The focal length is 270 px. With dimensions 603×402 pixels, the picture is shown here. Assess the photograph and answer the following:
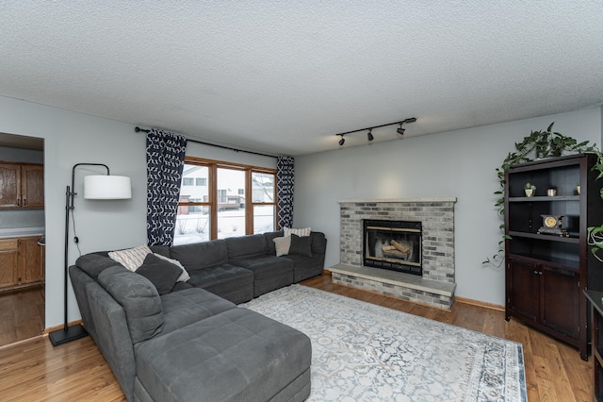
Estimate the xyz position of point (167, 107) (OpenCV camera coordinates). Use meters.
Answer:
(-1.52, -1.06, 3.00)

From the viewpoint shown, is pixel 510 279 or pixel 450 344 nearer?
pixel 450 344

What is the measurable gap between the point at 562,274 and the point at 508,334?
2.77 feet

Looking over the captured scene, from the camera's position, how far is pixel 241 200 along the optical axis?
5.24 metres

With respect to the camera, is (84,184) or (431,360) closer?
(431,360)

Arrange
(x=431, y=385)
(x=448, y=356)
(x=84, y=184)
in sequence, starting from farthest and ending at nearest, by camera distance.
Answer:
(x=84, y=184), (x=448, y=356), (x=431, y=385)

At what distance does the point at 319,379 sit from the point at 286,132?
3174 millimetres

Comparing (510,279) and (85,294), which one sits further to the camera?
(510,279)

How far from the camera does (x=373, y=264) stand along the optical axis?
4.83 metres

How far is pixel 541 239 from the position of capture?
304cm

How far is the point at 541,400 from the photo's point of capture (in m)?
1.94

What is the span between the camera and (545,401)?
1.93 meters

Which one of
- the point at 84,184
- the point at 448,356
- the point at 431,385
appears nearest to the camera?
the point at 431,385

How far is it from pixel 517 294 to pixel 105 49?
4.65m

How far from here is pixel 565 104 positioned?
9.54ft

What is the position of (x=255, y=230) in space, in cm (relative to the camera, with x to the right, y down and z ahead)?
(-95, 62, 554)

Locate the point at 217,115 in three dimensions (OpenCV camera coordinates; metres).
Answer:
(-1.05, -1.07, 3.31)

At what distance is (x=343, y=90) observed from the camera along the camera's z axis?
256 cm

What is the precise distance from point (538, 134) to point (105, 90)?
15.6ft

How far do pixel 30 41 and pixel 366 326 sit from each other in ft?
12.6

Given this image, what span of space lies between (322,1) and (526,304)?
3677 millimetres

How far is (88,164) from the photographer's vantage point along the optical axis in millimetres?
3252

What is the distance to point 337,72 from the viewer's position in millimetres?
2199
